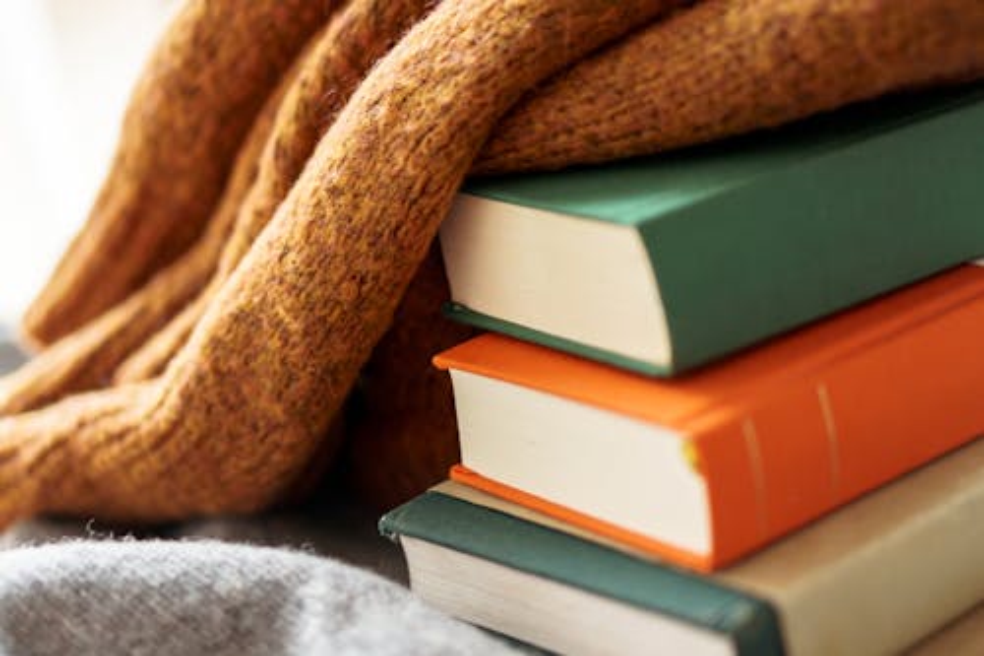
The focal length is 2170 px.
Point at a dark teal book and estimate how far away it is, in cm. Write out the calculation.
Pixel: (569, 588)
Opposite edges: (380, 528), (778, 643)
Size in pixels = sqrt((778 - 380)^2 + (643 - 528)^2) = 414 px
Real size ≈ 12.5 cm
Depth = focal length * real size / size in pixels = 2170 * 12.5 / 414 = 65.5 cm
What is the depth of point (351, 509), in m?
0.82
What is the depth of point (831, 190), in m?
0.66
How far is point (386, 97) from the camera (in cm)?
68.7
